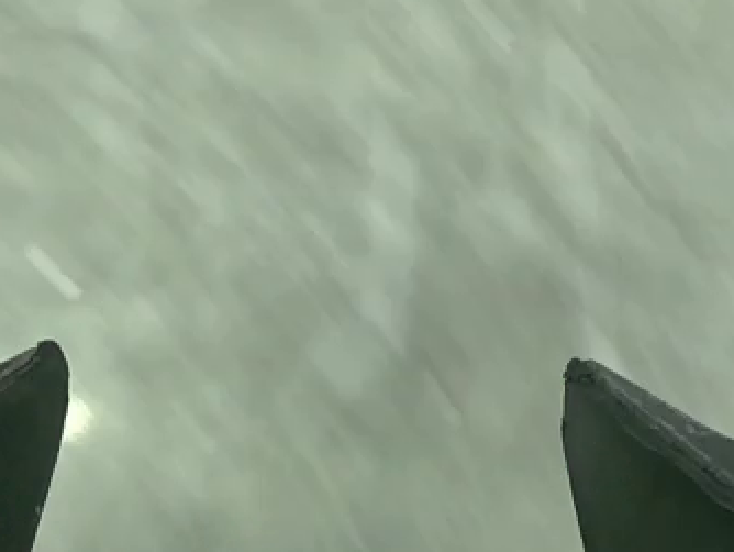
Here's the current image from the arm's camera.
### Let me know the depth of the spot at pixel 451,135. Report lengths in centimeters. Just the number.
43.1

### The spot at pixel 117,71 — depth? Report lengths in centimeters. Just the number.
38.5

### Give me the depth of the spot at pixel 438,471. Report lengths in centimeters. Just the number.
38.8

### What depth would a depth sensor at the camera report for the spot at pixel 282,148? Report lengths in centimeters. Just the number.
40.1

### Based on this photo, what's the distance between the spot at pixel 282,148 and the spot at pixel 117,71? Report lengths in centimeters. Just the number.
8.2

